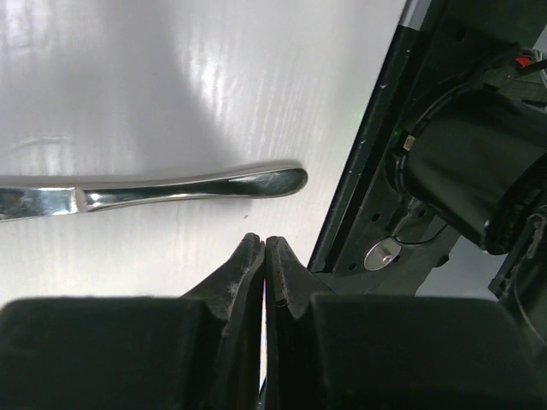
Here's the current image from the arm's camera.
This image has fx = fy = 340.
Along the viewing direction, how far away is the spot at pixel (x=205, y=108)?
About 12.8 centimeters.
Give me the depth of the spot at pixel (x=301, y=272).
About 10.0 centimeters.
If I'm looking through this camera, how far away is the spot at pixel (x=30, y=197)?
About 11.9 centimeters.
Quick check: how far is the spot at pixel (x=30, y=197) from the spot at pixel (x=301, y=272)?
About 10.0 centimeters.
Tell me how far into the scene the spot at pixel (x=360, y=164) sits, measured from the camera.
About 18.0 centimeters.
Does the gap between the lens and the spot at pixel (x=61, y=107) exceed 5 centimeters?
Yes.
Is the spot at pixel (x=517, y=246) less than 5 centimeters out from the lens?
No.
